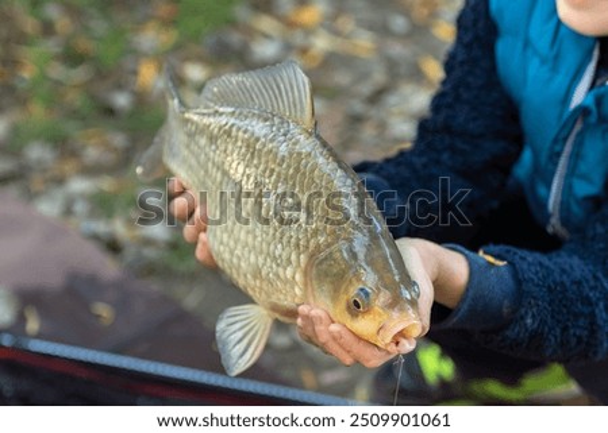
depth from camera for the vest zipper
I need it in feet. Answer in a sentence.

The camera depth at the vest zipper is 4.3 feet.

